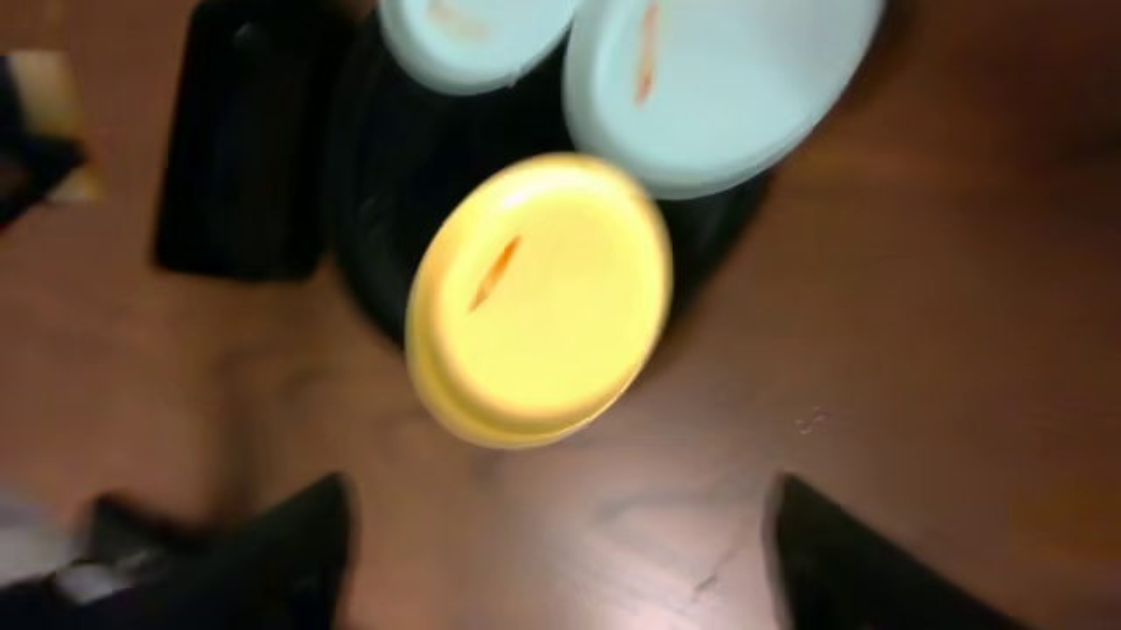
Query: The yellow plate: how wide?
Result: 20.0 centimeters
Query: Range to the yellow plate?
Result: 38.6 centimeters
